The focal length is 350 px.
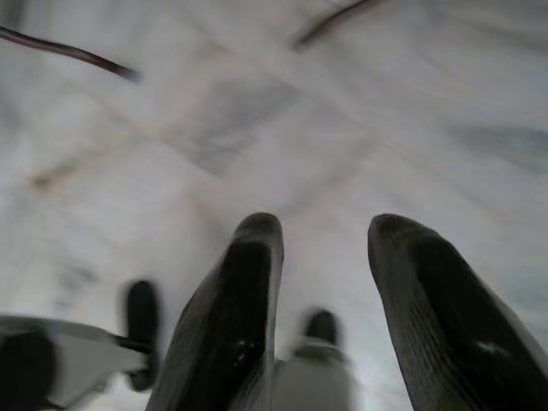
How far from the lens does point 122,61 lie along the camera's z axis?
2.709ft

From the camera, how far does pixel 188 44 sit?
812 mm

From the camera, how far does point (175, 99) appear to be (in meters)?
0.788

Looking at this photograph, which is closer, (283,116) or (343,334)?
(343,334)

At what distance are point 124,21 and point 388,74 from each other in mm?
651

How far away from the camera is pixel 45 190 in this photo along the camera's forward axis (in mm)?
786

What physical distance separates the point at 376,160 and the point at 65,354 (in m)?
0.602

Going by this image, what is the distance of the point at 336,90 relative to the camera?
0.756m

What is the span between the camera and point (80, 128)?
2.640 feet

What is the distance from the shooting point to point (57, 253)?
2.449ft

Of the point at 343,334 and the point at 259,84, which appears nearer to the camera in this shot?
the point at 343,334

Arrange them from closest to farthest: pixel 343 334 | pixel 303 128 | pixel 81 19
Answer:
1. pixel 343 334
2. pixel 303 128
3. pixel 81 19

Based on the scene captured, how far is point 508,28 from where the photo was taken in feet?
2.591

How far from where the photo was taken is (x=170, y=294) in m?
0.664

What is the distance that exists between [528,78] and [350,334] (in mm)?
700

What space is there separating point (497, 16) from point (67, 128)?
3.403ft

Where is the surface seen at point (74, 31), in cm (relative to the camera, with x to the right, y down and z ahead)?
(-50.1, -43.2, 86.0)

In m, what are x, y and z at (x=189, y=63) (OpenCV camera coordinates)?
(-0.197, -0.325, 0.802)

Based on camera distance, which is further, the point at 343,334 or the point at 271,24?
the point at 271,24

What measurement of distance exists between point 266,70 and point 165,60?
246 millimetres

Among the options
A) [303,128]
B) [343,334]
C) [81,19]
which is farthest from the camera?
[81,19]

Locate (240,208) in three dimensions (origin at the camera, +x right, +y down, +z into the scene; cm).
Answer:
(-6.8, 1.1, 69.2)

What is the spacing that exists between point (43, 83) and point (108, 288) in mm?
543
